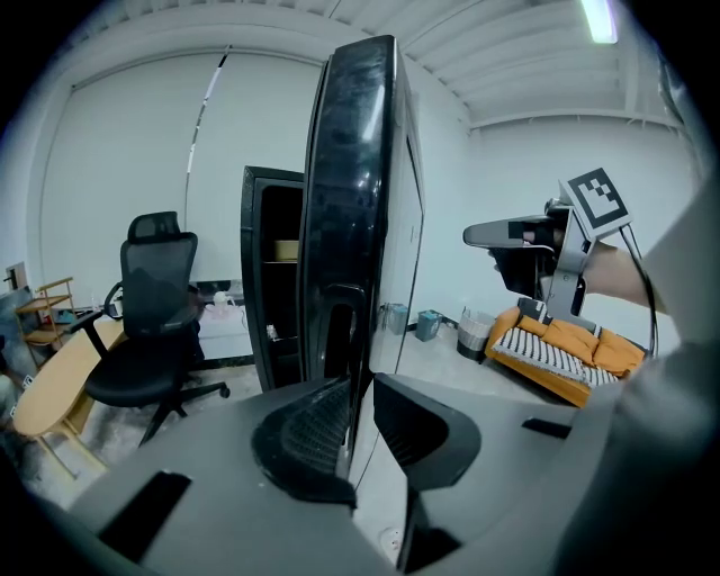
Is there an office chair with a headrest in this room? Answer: Yes, there is a black office chair with a headrest.
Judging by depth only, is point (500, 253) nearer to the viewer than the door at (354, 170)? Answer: No
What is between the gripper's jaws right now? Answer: The edge of a dark door
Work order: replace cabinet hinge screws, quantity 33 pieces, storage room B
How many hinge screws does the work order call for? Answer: 33 pieces
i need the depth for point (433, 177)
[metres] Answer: The distance between the lens and point (433, 177) is 1.44 m.
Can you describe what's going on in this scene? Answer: A gripper is at the edge of an open dark cabinet or appliance door in a pale-walled room. A black office chair and a light wooden table are on the left, while an orange sofa with a striped cover is on the right. Someone's arm is also visible on the right, with another gripper-like device bearing a black-and-white square marker.
